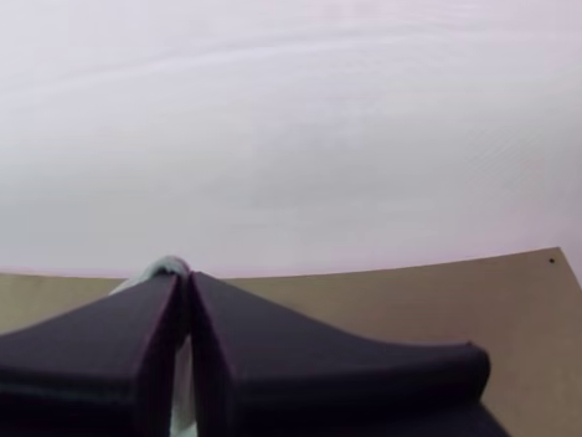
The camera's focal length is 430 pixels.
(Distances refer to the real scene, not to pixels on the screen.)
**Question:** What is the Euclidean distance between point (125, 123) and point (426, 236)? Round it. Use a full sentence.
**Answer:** Measured in 3D, the distance from point (125, 123) to point (426, 236) is 0.33 meters.

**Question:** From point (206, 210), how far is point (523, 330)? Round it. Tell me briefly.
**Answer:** The estimated distance from point (523, 330) to point (206, 210) is 0.33 meters.

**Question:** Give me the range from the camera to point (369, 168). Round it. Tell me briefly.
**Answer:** Looking through the camera, point (369, 168) is about 0.39 meters away.

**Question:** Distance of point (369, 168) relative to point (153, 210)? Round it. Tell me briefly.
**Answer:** The straight-line distance between point (153, 210) and point (369, 168) is 0.22 meters.

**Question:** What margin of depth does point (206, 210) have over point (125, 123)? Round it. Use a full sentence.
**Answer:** With point (125, 123) set to zero depth, point (206, 210) sits at 0.06 meters.

